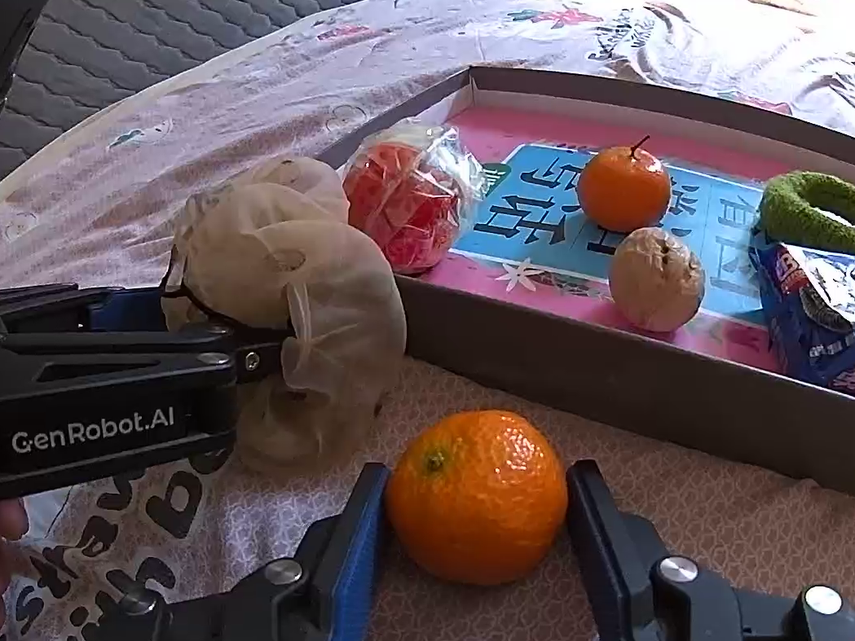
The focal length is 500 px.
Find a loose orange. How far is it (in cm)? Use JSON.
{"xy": [478, 494], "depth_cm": 9.6}
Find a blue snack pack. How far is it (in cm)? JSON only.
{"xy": [847, 323], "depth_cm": 11.7}
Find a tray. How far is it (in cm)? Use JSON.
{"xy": [692, 397], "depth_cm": 11.8}
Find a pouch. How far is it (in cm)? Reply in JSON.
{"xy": [293, 274], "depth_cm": 11.3}
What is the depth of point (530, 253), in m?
0.192
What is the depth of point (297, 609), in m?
0.070
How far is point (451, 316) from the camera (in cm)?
13.8
